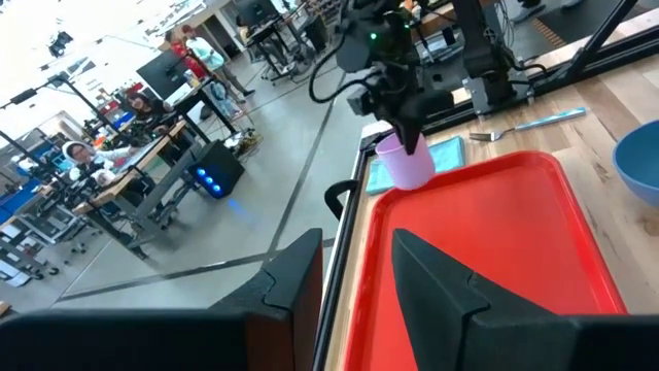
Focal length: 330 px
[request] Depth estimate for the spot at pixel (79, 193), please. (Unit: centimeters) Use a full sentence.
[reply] Seen from the camera, the spot at pixel (79, 193) lies at a depth of 317.3 centimeters.
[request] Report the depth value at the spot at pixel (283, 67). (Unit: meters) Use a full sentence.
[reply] From the lens, the spot at pixel (283, 67) is about 5.951 meters away.
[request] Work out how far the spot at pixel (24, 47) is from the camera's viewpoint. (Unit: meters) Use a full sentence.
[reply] Along the camera's viewing axis, the spot at pixel (24, 47) is 4.430 meters out.
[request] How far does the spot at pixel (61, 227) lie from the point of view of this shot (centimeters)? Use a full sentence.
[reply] Relative to the camera, the spot at pixel (61, 227) sits at a depth of 505.2 centimeters.
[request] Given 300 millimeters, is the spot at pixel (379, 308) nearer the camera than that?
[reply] Nope
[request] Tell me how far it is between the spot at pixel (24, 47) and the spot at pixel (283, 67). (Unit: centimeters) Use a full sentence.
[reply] Going straight from the spot at pixel (24, 47) to the spot at pixel (283, 67) covers 361.2 centimeters.
